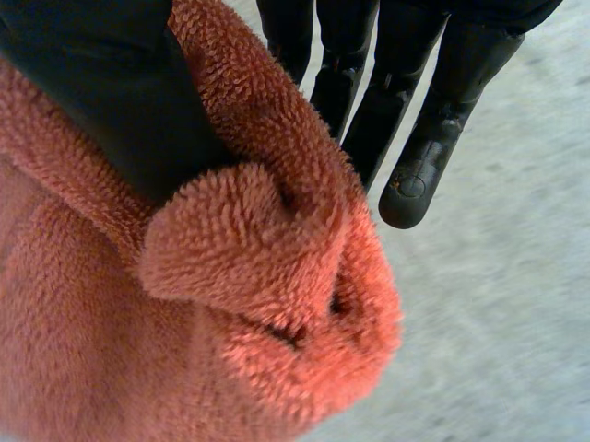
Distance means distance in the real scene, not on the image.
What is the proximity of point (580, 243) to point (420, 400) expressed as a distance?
270mm

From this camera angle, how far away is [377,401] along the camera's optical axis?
45.1 centimetres

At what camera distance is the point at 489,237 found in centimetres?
44.9

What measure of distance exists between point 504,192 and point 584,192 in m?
0.090

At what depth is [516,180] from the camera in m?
0.451

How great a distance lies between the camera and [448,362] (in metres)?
0.442

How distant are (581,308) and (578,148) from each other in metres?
0.193

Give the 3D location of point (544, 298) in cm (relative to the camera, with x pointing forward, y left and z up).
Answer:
(43.2, -30.3, -9.7)

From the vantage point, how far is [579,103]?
447mm

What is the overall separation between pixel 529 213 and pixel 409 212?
10.20 inches

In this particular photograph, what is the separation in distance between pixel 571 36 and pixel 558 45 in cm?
1.8

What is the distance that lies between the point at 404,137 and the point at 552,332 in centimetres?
29.5

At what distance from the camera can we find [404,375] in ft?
1.473

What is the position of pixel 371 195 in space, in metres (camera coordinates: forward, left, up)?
(0.479, -0.105, 0.030)

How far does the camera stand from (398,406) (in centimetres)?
44.7

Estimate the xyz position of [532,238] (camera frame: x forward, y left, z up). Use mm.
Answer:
(441, -294, -24)

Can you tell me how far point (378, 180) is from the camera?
47.8 centimetres

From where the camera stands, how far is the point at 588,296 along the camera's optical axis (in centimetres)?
42.4
